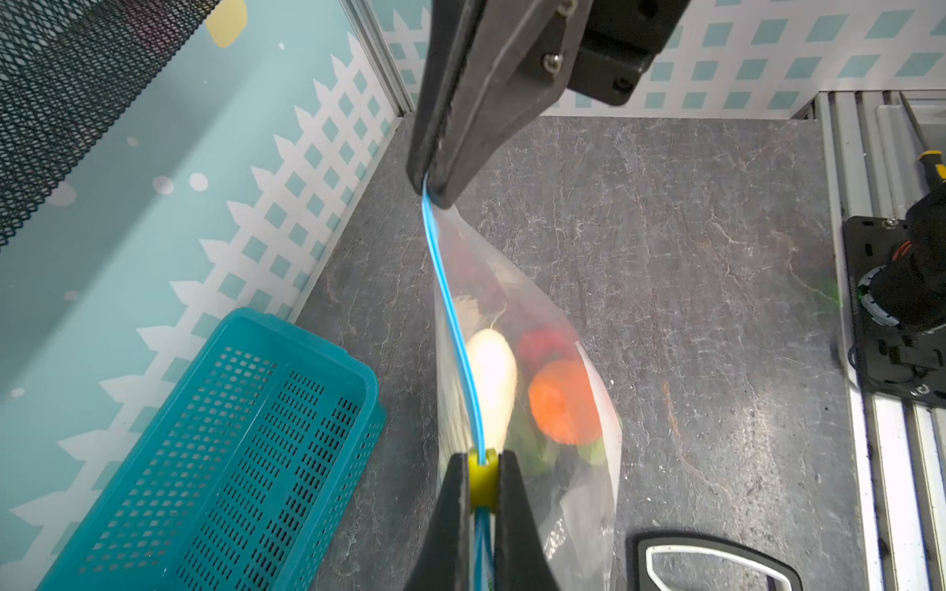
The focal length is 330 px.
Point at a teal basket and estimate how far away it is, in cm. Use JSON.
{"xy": [218, 509], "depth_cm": 43.5}
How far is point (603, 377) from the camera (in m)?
0.395
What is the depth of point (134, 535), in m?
0.391
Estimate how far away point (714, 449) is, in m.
0.340
